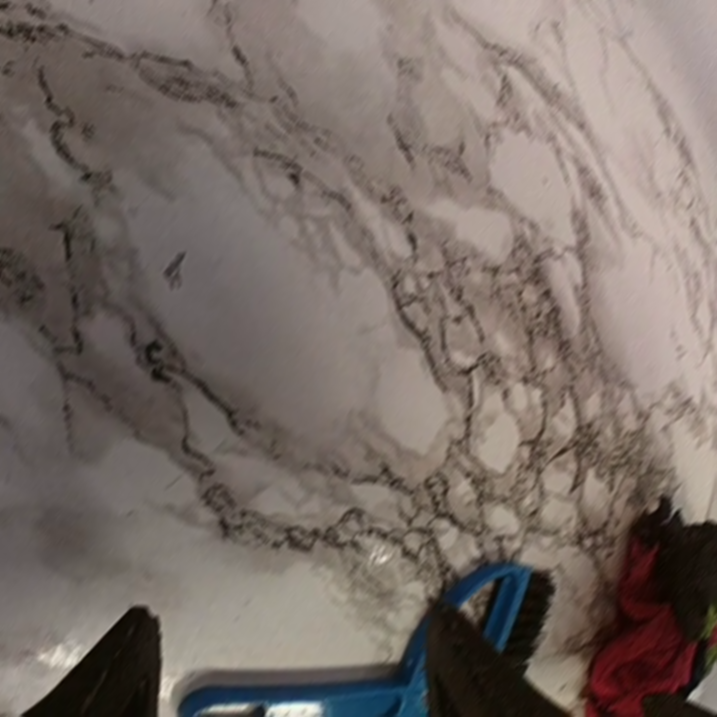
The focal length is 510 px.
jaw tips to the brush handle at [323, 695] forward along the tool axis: 16 mm
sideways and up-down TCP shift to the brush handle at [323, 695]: right: 10 mm; down: 59 mm
